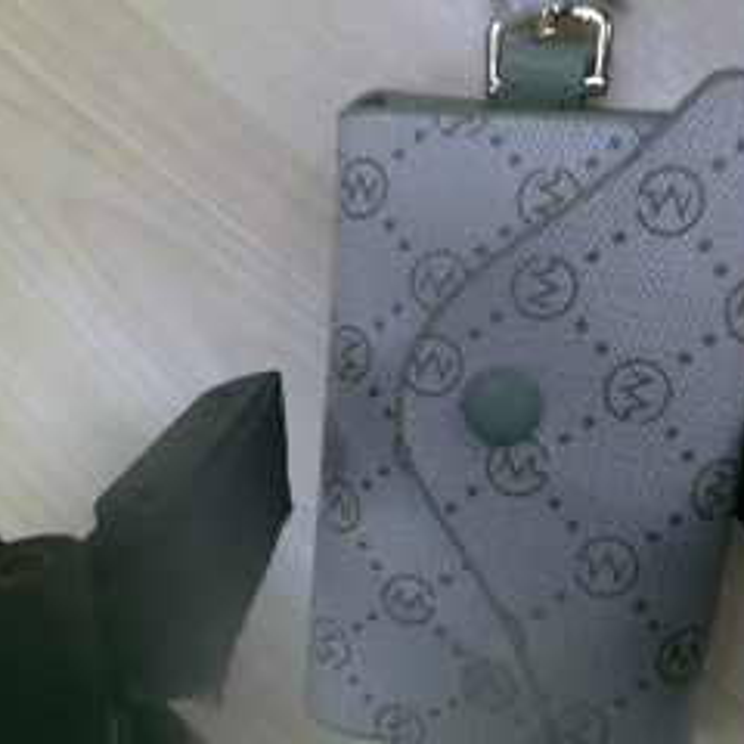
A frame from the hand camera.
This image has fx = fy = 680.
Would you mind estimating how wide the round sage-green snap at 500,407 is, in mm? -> 10 mm
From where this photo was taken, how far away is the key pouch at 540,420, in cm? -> 8.9 cm
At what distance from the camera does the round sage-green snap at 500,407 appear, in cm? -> 8.8 cm
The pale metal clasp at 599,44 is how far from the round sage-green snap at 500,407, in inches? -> 2.2 in
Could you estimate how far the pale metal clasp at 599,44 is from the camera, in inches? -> 3.9 in
